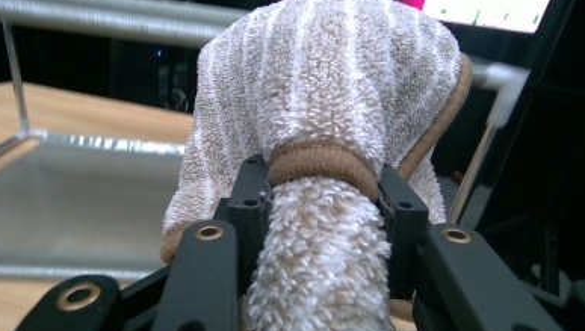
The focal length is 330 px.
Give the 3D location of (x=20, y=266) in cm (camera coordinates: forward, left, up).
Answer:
(25.5, 21.8, -8.1)

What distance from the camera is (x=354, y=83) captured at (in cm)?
9.8

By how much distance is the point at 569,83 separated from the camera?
105.9 cm

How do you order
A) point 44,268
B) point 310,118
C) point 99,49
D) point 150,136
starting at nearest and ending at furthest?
point 310,118, point 44,268, point 150,136, point 99,49

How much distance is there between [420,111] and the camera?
0.124m

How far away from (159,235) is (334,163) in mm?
278

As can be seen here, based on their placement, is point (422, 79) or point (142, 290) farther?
point (422, 79)

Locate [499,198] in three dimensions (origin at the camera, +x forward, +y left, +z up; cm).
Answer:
(123.4, -77.4, -12.5)

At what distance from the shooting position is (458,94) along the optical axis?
133mm

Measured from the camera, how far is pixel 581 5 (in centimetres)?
99.1

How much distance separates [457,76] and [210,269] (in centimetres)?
12.4

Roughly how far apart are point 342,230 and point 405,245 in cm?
1.8

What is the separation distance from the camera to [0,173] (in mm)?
366

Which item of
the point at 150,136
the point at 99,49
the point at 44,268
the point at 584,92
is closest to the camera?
the point at 44,268

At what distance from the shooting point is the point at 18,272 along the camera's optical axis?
251 millimetres

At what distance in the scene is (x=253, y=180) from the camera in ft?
0.299

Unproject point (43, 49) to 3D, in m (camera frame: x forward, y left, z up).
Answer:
(1.322, 1.020, 0.477)

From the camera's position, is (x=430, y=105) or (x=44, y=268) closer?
(x=430, y=105)

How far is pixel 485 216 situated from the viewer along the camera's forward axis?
1277 mm

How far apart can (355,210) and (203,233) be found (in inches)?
1.41

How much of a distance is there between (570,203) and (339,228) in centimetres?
139.1

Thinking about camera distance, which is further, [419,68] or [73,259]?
[73,259]

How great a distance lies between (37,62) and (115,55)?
300 mm
